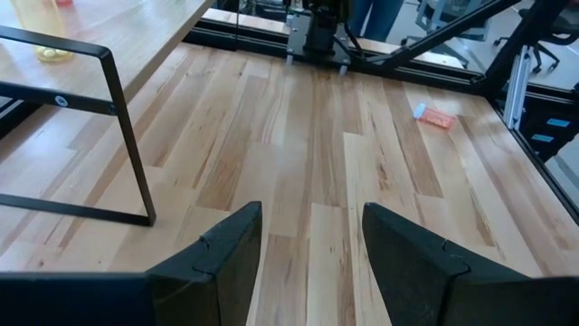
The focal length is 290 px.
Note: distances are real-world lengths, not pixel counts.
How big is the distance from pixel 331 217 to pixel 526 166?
0.358 metres

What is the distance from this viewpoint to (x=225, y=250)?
0.222 ft

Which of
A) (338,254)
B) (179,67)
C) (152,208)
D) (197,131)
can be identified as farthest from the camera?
(179,67)

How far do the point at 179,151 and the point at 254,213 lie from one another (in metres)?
0.299

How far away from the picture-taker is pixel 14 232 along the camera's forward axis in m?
0.261

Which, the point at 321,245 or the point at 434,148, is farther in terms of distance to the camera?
the point at 434,148

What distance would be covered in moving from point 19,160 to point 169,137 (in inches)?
6.07

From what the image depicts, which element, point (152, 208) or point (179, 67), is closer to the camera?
point (152, 208)

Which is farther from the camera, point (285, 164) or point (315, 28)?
point (315, 28)

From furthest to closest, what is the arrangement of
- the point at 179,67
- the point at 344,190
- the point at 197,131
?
the point at 179,67
the point at 197,131
the point at 344,190

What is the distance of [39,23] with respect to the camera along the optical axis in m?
0.192

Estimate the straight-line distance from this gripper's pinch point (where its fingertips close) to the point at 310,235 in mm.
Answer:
208

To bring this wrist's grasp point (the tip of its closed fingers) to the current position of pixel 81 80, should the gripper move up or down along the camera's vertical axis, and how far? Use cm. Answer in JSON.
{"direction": "up", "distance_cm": 7.6}

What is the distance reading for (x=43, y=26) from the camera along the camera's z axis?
19.4cm

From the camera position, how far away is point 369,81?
0.573 m

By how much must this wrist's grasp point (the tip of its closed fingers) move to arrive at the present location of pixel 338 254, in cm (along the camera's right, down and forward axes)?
(3.8, 7.2, 19.0)

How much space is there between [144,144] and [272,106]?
193 mm

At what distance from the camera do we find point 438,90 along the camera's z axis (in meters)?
0.592

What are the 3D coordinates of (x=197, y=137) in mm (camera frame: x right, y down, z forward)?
(-123, -37, 384)

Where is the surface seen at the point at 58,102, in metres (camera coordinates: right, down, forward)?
(-0.151, -0.041, 0.188)

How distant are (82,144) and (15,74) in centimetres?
17.5

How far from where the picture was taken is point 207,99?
44.7 centimetres

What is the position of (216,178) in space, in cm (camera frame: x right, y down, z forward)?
(-8.7, 1.6, 34.2)

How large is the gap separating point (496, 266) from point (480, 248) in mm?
330

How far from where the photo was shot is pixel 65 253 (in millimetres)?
256

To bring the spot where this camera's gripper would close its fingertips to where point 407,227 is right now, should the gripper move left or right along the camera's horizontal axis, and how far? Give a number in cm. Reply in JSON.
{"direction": "right", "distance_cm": 2.3}

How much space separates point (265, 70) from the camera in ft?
1.757
